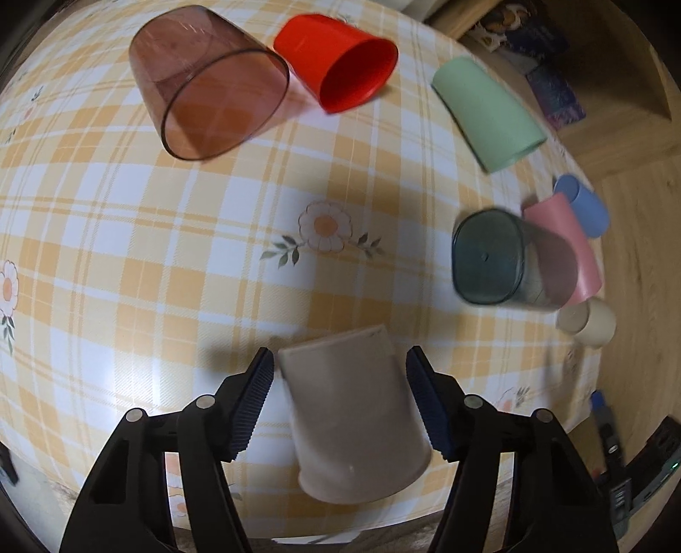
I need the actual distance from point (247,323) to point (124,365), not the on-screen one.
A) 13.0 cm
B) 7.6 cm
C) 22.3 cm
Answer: B) 7.6 cm
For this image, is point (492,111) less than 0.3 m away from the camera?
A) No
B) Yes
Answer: B) Yes
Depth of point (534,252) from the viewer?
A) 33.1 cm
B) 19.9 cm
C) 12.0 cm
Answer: C) 12.0 cm
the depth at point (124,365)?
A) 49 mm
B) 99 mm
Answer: B) 99 mm
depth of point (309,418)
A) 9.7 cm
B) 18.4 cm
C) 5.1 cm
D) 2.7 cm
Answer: A) 9.7 cm
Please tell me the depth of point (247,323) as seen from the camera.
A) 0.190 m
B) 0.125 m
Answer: B) 0.125 m
